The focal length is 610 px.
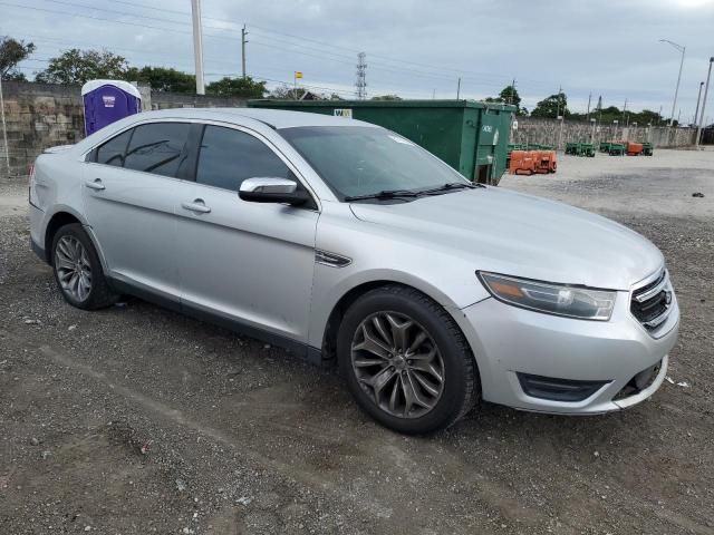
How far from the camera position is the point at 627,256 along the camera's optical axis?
10.2 feet

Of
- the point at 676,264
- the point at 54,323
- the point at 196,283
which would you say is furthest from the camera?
the point at 676,264

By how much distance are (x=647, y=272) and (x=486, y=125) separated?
5.86 m

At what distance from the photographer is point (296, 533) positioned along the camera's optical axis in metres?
2.48

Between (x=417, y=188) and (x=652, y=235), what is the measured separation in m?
6.39

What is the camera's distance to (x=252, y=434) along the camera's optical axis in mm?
3189

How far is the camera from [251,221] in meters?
3.52

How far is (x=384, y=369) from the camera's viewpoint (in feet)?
10.5

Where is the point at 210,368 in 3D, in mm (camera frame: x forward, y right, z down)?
(3957, -959, 660)

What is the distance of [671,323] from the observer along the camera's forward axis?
317 centimetres

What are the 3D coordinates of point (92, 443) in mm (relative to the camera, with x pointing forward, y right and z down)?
(3051, -1335, 885)

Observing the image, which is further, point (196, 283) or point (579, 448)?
point (196, 283)

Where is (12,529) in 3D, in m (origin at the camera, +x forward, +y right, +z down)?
(2.43, -1.38, 1.06)

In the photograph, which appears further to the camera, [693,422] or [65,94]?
[65,94]

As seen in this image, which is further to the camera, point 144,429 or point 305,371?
point 305,371

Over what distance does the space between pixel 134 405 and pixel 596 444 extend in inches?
100

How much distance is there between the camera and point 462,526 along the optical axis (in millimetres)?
2561

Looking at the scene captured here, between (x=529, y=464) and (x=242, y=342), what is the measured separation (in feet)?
7.22

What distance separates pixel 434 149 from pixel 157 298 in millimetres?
5120

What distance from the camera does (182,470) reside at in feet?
9.36

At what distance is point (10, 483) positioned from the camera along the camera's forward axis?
8.91 ft

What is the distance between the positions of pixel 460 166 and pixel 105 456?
632 cm

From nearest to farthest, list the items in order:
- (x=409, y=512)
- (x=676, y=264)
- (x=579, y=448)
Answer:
(x=409, y=512), (x=579, y=448), (x=676, y=264)
